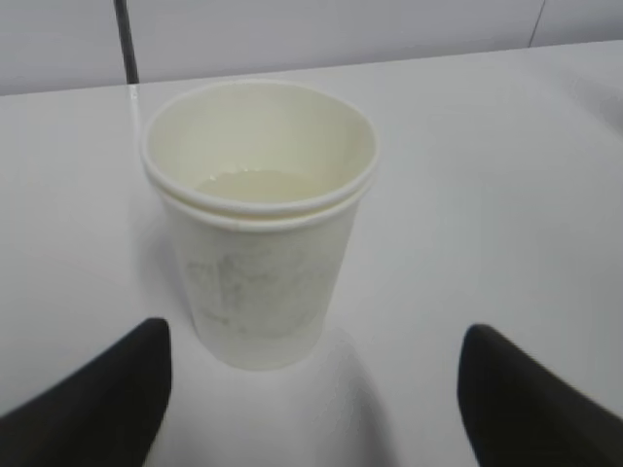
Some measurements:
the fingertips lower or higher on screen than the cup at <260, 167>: lower
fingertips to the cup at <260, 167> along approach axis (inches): 3.1
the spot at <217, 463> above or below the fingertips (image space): below
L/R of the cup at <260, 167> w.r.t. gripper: left
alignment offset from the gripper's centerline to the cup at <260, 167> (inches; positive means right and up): (-0.9, 1.0)
